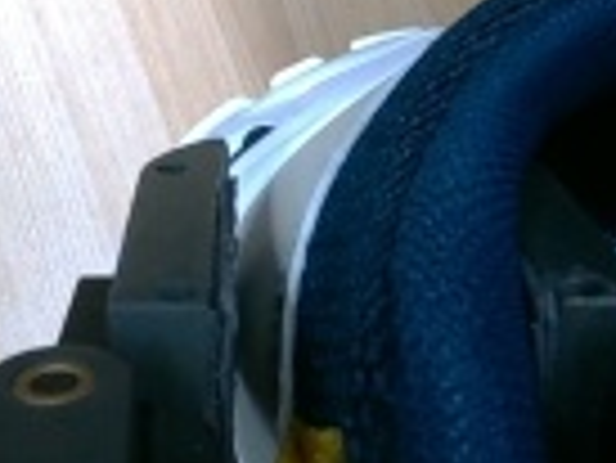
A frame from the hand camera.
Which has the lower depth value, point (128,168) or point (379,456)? point (379,456)
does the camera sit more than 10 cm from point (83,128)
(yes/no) Yes
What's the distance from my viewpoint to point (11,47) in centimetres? 30.1
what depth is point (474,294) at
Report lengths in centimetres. 7.8
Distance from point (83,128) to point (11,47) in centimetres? 3.5
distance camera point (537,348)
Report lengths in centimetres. 8.0
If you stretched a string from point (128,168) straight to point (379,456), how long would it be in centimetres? 23.7
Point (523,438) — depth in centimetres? 7.6
